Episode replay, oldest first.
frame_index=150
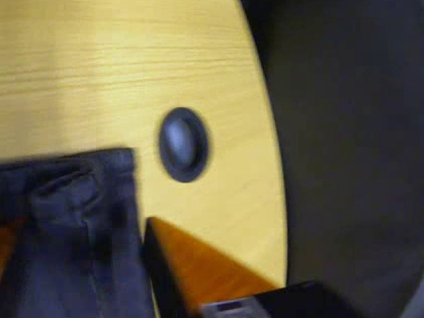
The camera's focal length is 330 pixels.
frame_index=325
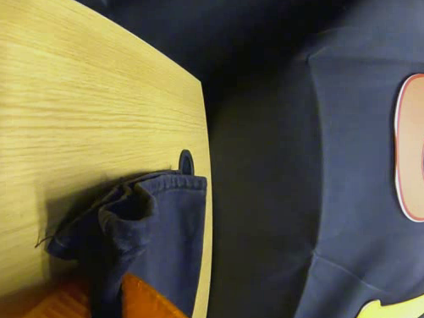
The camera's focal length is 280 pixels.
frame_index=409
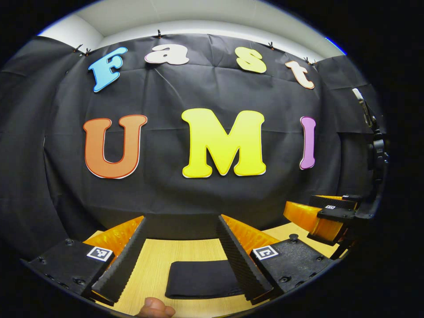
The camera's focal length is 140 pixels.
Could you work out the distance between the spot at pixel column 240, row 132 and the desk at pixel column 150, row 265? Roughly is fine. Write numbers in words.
sixty-three centimetres
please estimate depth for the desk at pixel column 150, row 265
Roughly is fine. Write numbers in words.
thirty-three centimetres
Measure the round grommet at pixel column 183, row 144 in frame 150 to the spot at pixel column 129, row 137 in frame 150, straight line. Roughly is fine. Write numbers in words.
six centimetres
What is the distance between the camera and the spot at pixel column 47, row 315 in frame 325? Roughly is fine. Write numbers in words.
seven centimetres
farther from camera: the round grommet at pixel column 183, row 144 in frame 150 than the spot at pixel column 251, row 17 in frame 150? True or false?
false
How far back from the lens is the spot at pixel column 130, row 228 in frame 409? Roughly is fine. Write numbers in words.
ten centimetres
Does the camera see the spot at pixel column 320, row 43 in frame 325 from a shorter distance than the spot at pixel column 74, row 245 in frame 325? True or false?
false
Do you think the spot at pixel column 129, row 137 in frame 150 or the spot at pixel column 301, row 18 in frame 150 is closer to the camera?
the spot at pixel column 129, row 137 in frame 150
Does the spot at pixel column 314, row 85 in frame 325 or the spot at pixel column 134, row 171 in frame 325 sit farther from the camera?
the spot at pixel column 314, row 85 in frame 325
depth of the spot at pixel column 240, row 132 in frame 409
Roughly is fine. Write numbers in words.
forty-six centimetres
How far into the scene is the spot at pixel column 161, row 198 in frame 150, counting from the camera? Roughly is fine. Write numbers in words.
twenty-five centimetres
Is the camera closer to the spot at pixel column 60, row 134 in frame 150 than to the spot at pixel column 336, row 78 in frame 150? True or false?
true
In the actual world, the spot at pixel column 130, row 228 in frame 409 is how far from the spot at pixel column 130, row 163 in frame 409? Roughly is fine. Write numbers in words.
thirty-five centimetres
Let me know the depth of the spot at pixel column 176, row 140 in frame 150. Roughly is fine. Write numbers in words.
twenty-six centimetres
